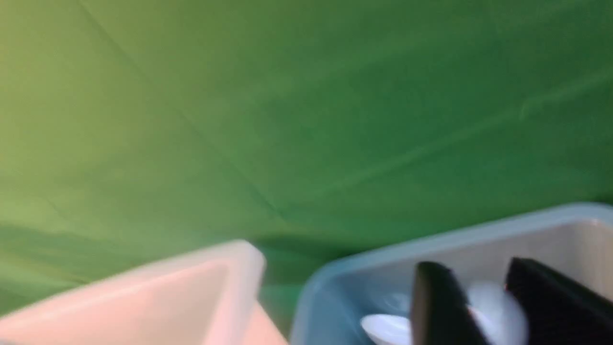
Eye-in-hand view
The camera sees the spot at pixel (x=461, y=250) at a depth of 27.7 centimetres.
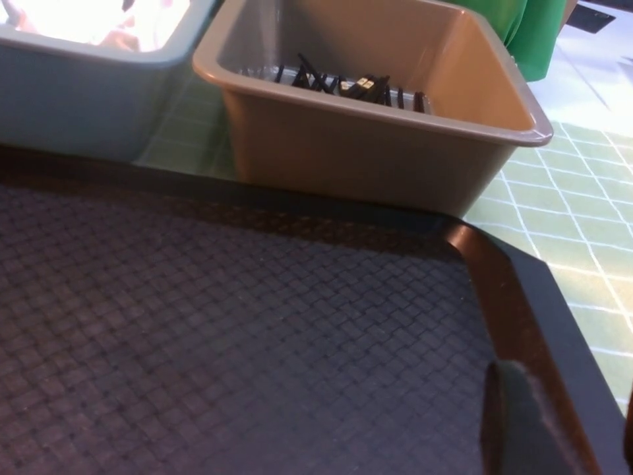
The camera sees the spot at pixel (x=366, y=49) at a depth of 60.9 centimetres.
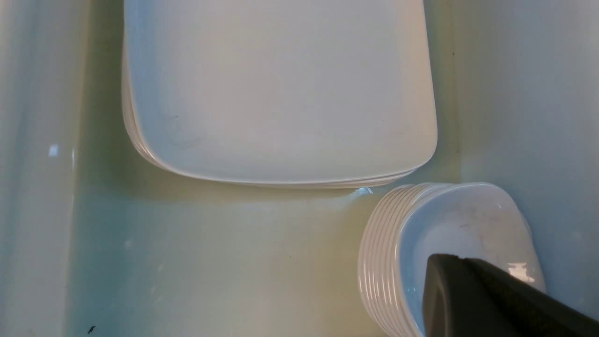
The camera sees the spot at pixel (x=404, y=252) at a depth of 29.7 centimetres.
